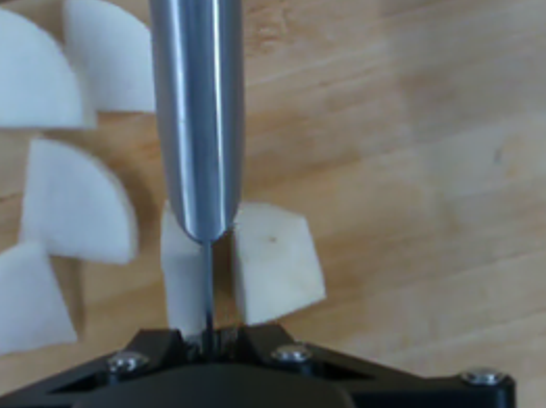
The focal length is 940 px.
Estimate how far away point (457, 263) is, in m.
0.292
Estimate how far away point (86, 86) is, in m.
0.289
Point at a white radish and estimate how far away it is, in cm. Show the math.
Location: (13, 319)
Endpoints: (4, 252), (21, 351)
Span in pixels = √((21 − 4)² + (351 − 252)²) = 100 px
Physical span ≈ 3.2 cm
Distance = focal length × physical span / span in pixels = 940 × 3.2 / 100 = 30.1 cm
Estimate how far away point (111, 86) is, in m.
0.289
